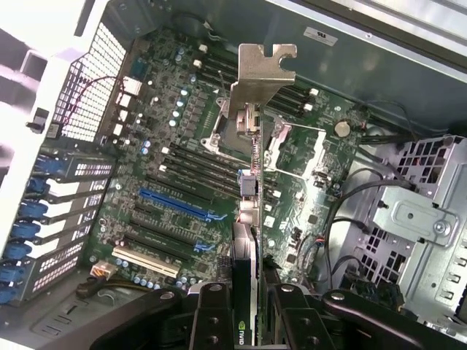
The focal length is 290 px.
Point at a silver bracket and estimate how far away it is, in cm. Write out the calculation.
Pixel: (406, 214)
Edge pixels: (378, 203), (453, 232)
Size in the image = sqrt((453 - 378)^2 + (232 - 203)^2) = 80 px
Physical size: about 8.7 cm
Distance = focal length * physical size / size in the image = 290 * 8.7 / 80 = 31.5 cm
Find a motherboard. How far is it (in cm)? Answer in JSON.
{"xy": [163, 229], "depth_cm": 37.1}
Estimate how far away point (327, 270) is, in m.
0.357
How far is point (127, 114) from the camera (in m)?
0.352
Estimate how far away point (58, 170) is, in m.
0.257
